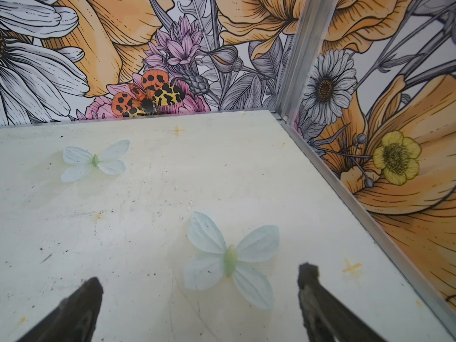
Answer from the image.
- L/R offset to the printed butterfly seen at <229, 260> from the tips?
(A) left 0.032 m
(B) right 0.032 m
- (B) right 0.032 m
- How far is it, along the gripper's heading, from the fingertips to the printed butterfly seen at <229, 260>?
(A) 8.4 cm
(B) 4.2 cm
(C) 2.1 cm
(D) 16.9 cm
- (A) 8.4 cm
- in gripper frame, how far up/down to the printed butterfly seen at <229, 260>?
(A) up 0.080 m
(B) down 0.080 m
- (B) down 0.080 m
